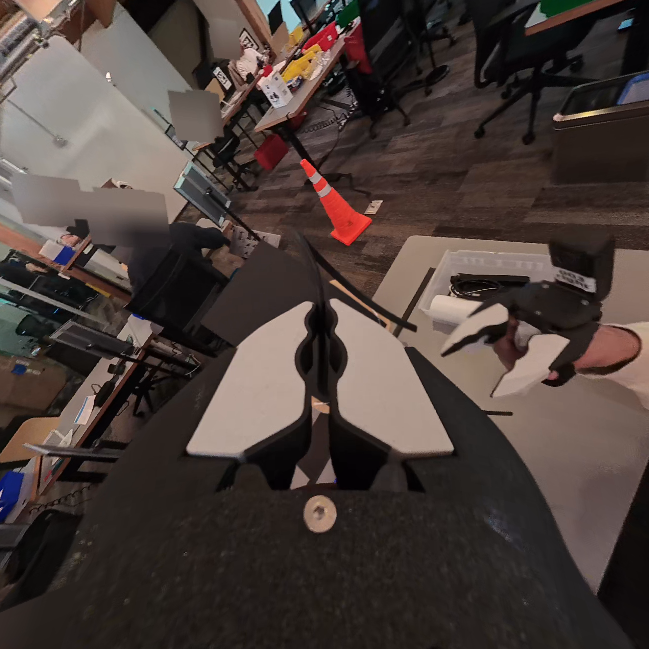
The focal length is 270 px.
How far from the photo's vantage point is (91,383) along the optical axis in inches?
93.72

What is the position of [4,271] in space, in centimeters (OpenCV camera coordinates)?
(-529.0, -86.9, 450.2)

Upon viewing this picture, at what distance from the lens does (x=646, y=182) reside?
4.272 ft

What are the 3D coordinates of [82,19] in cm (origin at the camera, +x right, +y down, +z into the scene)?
(-412.6, -519.2, 463.9)

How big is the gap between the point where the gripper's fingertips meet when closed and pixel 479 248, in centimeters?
93.5

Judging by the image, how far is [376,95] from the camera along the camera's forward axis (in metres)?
3.006

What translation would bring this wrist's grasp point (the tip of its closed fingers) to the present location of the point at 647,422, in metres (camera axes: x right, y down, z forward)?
(0.622, 0.197, 0.380)

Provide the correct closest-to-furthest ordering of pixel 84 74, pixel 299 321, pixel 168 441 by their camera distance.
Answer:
1. pixel 168 441
2. pixel 299 321
3. pixel 84 74

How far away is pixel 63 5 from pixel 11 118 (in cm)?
202.2

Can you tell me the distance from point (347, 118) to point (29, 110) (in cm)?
514.3

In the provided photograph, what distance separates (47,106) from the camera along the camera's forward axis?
446.3cm

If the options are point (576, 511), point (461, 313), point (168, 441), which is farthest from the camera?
point (461, 313)

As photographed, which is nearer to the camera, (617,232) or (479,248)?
(479,248)

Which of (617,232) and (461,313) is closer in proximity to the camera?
(461,313)

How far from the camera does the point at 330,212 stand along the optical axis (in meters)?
2.220

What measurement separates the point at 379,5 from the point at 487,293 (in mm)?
2710

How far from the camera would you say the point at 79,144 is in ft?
15.733

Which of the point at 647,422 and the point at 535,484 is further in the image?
the point at 647,422

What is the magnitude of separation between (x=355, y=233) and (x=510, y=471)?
238.6 centimetres

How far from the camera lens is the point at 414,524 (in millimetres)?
47

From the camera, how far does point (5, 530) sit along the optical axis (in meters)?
1.642

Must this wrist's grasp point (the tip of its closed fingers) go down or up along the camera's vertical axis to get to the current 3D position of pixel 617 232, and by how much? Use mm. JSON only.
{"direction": "up", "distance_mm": 421}

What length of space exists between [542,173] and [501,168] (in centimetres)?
26.2

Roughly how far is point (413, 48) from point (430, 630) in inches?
139.49

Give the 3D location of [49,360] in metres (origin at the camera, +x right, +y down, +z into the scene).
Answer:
(-4.629, 0.612, 4.584)

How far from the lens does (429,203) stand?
2.041 meters

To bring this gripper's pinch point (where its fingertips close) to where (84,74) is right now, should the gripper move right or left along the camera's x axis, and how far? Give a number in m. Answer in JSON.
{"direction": "left", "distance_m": 4.082}
